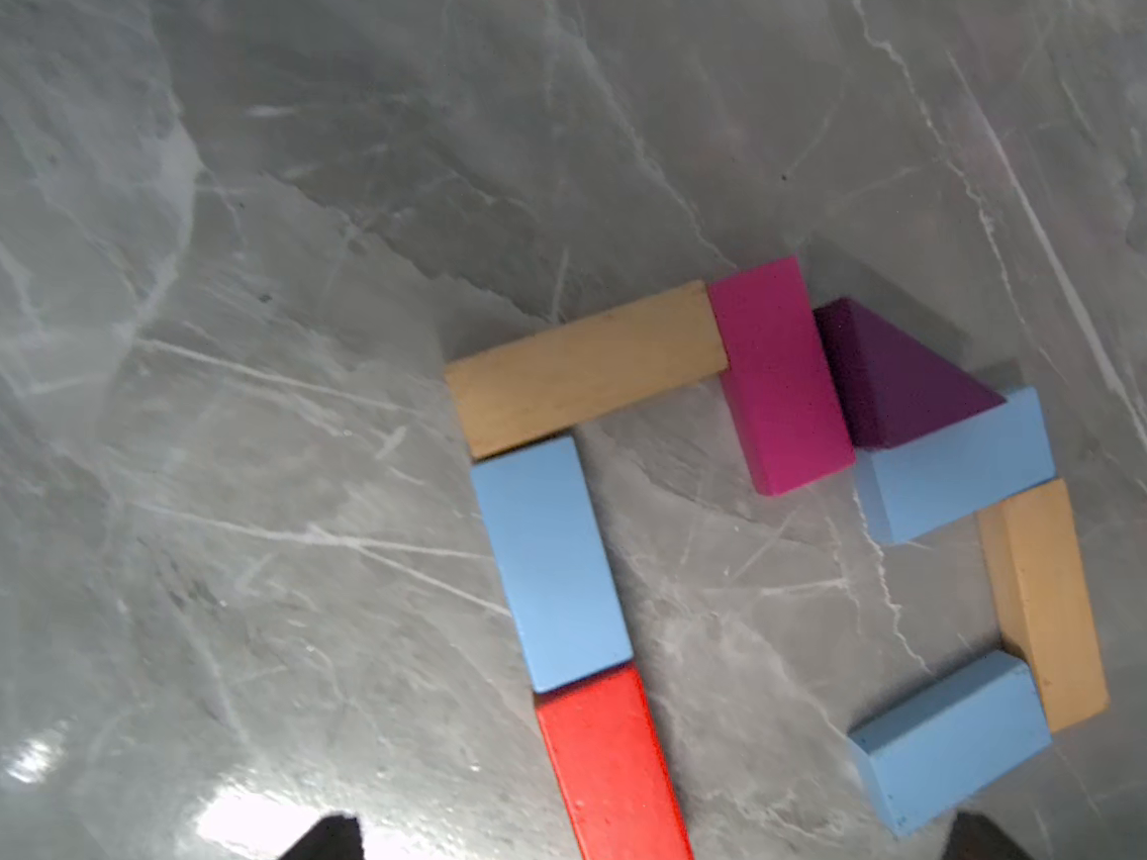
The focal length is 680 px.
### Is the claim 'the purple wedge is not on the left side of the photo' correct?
Yes.

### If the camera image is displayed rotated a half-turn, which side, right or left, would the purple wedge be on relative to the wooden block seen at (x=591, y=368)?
Left.

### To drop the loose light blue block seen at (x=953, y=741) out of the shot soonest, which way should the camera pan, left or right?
Left.

